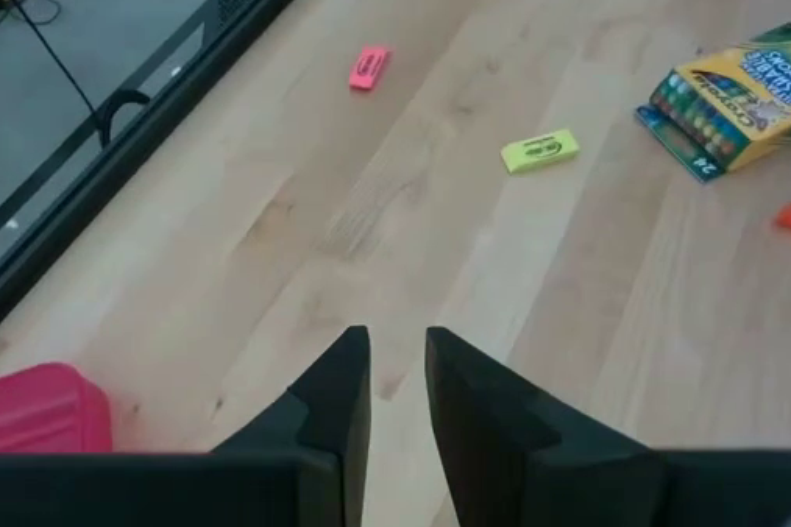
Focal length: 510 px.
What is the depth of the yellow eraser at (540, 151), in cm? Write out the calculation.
Actual size ~ 5.0 cm
Edges: (504, 161), (575, 142)
Apparent size = sqrt((575 - 504)**2 + (161 - 142)**2) = 73 px
Distance = focal length * actual size / apparent size = 510 * 5.0 / 73 = 34.9 cm
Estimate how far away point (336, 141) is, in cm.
37.7
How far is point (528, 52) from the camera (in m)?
0.398
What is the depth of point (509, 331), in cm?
29.2
